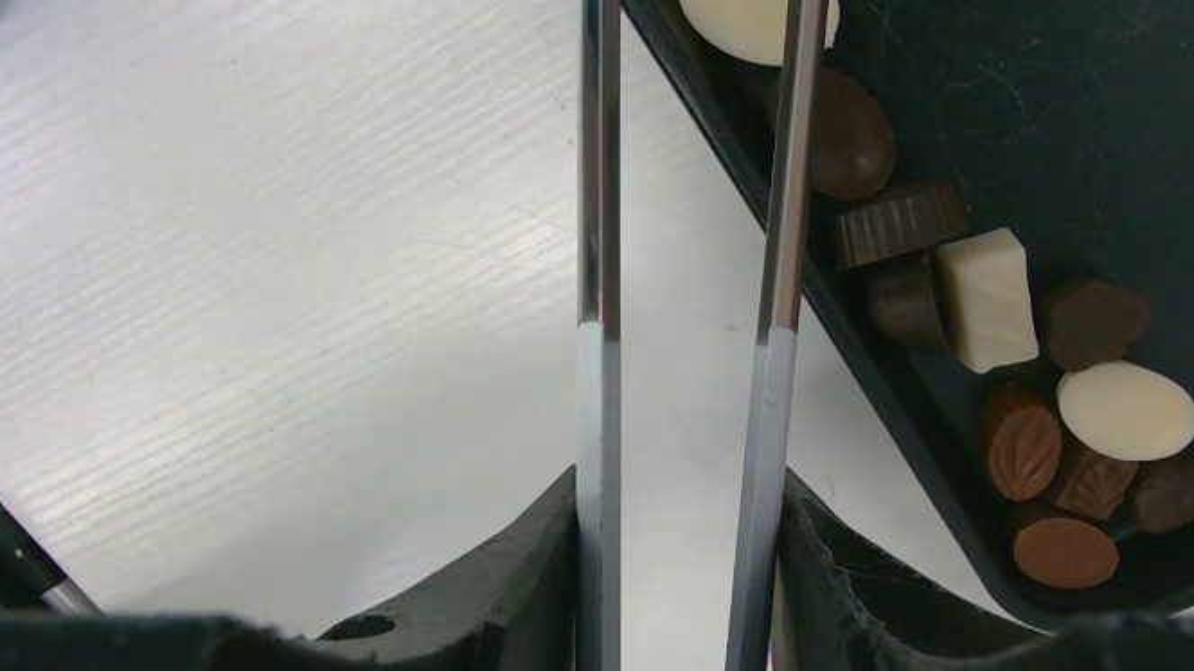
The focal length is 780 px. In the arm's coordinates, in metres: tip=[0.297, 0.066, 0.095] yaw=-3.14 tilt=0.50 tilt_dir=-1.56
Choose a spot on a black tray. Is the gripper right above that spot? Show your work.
Black tray: at (1180, 110)
Spot straight below the gripper: (683, 334)
Error right in the picture: about 0.130 m
Error up in the picture: about 0.064 m
Picture right, in the arm's axes = (cos(yaw), sin(yaw)) = (cos(-3.14), sin(-3.14)) = (-1.000, -0.002)
Picture up, in the arm's axes = (-sin(yaw), cos(yaw)) = (0.002, -1.000)
Move = error right * picture right + error up * picture up = 0.130 * (-1.000, -0.002) + 0.064 * (0.002, -1.000) = (-0.130, -0.064) m
New position = tip + move = (0.297, 0.066) + (-0.130, -0.064) = (0.167, 0.002) m
Length of the move = sqrt((-0.130)^2 + (-0.064)^2) = 0.145 m
Lined up (within 0.02 m)? 0.145 >= 0.02, so no
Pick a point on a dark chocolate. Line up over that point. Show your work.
Dark chocolate: at (910, 218)
Spot straight below the gripper: (683, 334)
Error right in the picture: about 0.057 m
Error up in the picture: about 0.039 m
Picture right, in the arm's axes = (cos(yaw), sin(yaw)) = (cos(-3.14), sin(-3.14)) = (-1.000, -0.002)
Picture up, in the arm's axes = (-sin(yaw), cos(yaw)) = (0.002, -1.000)
Move = error right * picture right + error up * picture up = 0.057 * (-1.000, -0.002) + 0.039 * (0.002, -1.000) = (-0.057, -0.039) m
New position = tip + move = (0.297, 0.066) + (-0.057, -0.039) = (0.240, 0.027) m
Length of the move = sqrt((-0.057)^2 + (-0.039)^2) = 0.069 m
Lined up before the move (within 0.02 m)? 0.069 >= 0.02, so no
